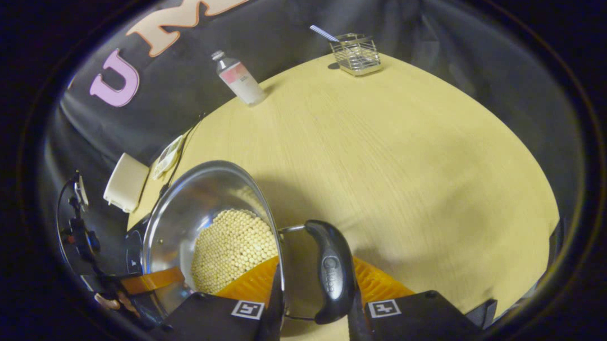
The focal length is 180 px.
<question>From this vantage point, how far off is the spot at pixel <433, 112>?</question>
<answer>19 centimetres</answer>
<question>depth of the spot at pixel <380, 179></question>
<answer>18 centimetres</answer>
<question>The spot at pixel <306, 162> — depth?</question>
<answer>24 centimetres</answer>
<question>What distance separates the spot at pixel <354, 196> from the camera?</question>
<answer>18 centimetres</answer>
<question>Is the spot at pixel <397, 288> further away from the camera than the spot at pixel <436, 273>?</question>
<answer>No</answer>
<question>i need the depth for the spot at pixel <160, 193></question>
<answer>38 centimetres</answer>
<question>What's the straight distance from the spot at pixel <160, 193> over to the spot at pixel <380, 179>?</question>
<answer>53 centimetres</answer>
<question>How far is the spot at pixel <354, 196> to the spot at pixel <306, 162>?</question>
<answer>9 centimetres</answer>
